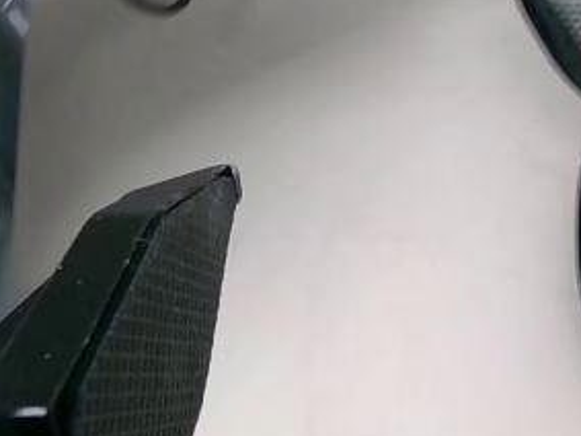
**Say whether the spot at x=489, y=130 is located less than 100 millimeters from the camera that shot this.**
Nope.

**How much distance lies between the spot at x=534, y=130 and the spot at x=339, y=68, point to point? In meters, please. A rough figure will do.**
Approx. 0.09 meters.

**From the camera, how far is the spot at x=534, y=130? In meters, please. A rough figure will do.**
Approx. 0.28 meters.

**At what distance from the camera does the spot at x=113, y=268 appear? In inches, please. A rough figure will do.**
Approx. 3 inches.

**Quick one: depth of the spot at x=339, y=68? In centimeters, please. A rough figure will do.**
Approx. 34 centimeters.

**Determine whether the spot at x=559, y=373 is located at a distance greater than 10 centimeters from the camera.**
Yep.

